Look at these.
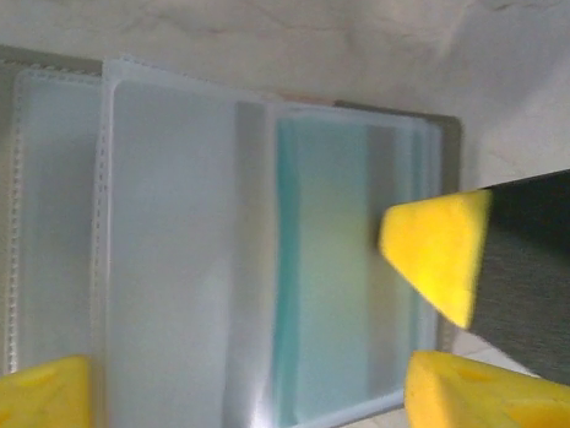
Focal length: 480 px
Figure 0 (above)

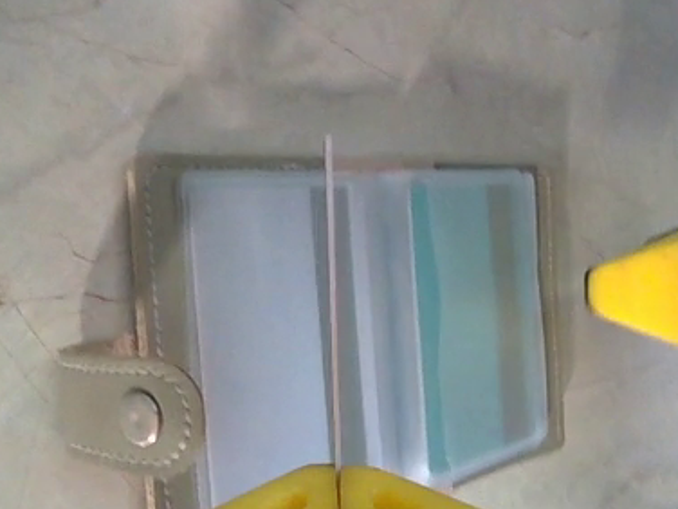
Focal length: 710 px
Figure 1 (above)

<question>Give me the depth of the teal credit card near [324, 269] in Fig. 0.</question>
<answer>approximately 147 mm</answer>
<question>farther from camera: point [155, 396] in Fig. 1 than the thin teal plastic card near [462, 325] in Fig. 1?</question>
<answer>no</answer>
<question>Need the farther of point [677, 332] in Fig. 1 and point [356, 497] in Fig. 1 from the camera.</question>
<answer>point [677, 332] in Fig. 1</answer>
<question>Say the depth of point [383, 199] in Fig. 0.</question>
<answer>approximately 161 mm</answer>
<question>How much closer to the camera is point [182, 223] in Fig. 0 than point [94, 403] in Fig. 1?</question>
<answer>31 mm</answer>
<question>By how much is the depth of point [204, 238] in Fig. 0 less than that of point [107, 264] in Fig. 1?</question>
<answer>45 mm</answer>
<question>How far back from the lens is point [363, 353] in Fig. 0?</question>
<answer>approximately 160 mm</answer>
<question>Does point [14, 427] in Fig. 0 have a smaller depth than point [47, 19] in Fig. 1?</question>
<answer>yes</answer>
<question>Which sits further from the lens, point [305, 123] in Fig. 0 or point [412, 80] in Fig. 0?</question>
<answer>point [412, 80] in Fig. 0</answer>
